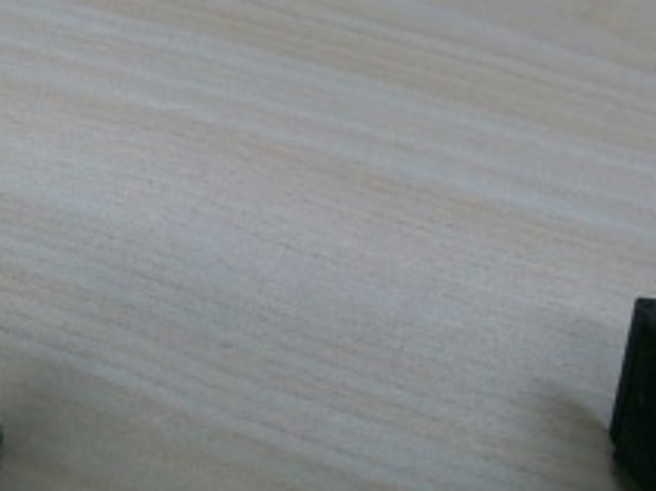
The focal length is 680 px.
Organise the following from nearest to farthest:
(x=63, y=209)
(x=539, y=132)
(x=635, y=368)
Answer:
(x=635, y=368) → (x=63, y=209) → (x=539, y=132)

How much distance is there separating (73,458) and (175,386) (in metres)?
0.02

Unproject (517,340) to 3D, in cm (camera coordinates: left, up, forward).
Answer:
(-2.9, -1.5, 11.1)

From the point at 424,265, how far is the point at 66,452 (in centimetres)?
6.4

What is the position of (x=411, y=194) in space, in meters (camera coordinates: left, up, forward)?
(-0.014, 0.009, 0.123)

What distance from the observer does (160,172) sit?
4.68 inches

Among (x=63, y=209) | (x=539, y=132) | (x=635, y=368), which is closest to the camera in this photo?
(x=635, y=368)

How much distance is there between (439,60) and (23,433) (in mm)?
104

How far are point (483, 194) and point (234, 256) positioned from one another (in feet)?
0.15

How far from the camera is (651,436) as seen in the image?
3.28 inches

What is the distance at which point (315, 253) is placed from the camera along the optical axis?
0.11 metres

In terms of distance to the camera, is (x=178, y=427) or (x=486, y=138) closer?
(x=178, y=427)

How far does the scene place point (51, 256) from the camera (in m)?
0.11

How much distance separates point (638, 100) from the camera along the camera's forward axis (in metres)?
0.14

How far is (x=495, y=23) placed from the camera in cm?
14.7

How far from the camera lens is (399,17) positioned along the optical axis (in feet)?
0.48

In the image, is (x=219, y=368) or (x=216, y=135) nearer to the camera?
(x=219, y=368)

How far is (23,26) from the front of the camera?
134mm

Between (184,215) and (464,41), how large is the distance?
0.227 ft

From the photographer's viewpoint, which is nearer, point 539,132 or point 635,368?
point 635,368

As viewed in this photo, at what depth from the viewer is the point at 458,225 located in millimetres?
120

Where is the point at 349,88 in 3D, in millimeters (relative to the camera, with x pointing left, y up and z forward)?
(-4, 30, 134)

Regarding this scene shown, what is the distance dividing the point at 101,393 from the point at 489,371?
0.195 ft
